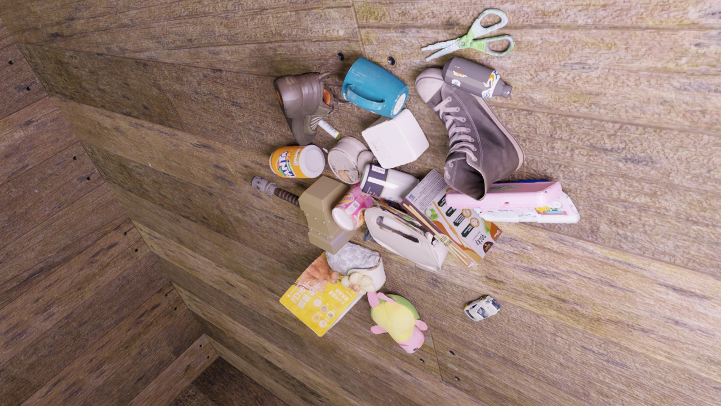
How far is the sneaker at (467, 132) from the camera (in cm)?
86.5
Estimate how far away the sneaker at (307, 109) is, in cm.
108.2
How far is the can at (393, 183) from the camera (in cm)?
107.9
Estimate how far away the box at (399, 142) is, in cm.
102.4
